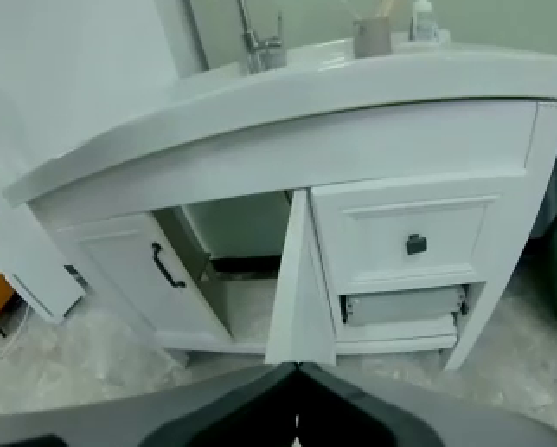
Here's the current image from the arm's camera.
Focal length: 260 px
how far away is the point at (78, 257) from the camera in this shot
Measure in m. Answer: Somewhere near 0.560 m.
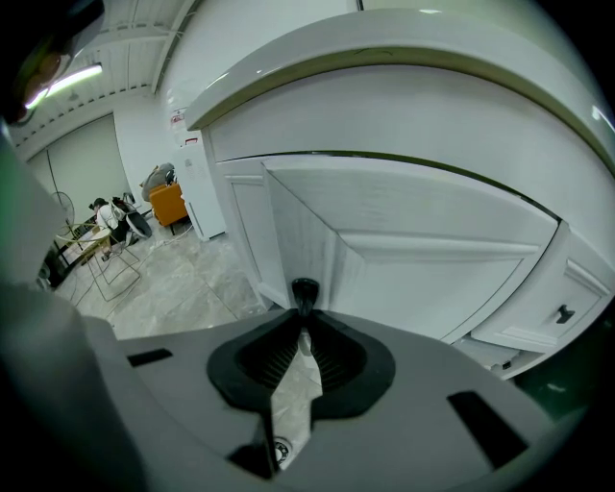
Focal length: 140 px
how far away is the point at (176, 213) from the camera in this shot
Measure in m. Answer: Somewhere near 1.355 m.
